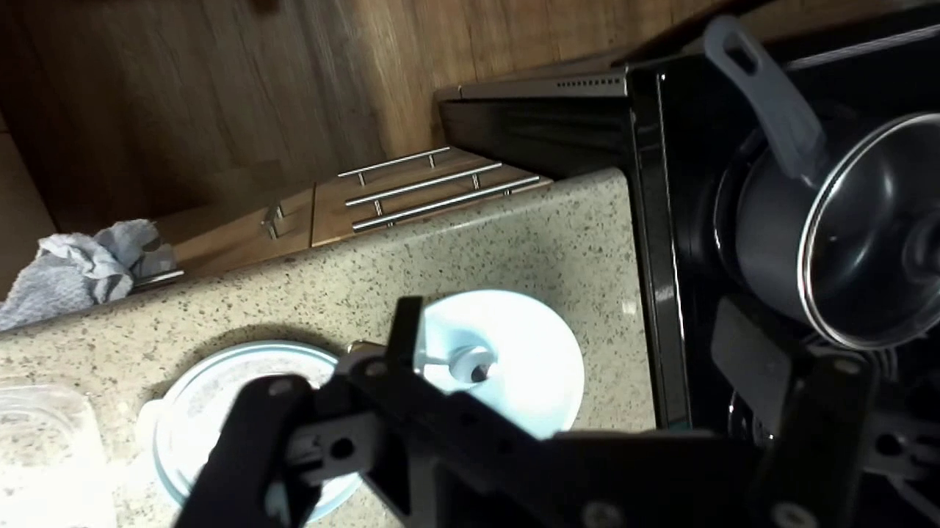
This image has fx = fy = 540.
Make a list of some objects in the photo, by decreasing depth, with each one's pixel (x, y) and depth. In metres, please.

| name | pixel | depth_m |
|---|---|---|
| round white lid | [512, 352] | 0.512 |
| gray cloth towel | [68, 273] | 0.489 |
| black stove | [697, 138] | 0.468 |
| clear plastic container | [181, 429] | 0.462 |
| clear plastic container | [53, 472] | 0.444 |

